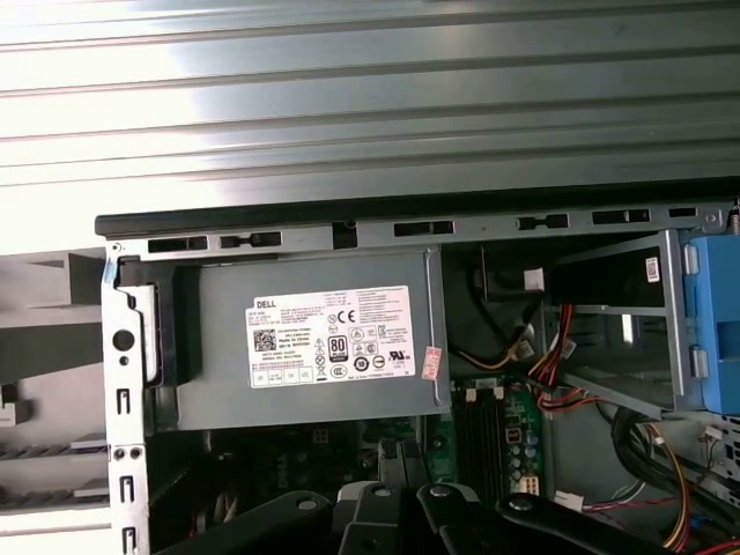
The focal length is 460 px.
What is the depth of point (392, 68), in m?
0.38
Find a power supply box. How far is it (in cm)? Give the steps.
Location: (313, 335)
Endpoints: (202, 346), (444, 330)
Span in pixels = sqrt((444 - 202)^2 + (346 - 330)^2) = 243 px
Physical span: about 11.4 cm
Distance = focal length * physical span / span in pixels = 460 * 11.4 / 243 = 21.6 cm
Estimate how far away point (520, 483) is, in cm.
34.6
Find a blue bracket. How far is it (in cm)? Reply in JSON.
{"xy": [711, 324], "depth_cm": 20.6}
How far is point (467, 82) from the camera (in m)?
0.38
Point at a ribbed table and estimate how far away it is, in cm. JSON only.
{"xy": [347, 103], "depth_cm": 38.2}
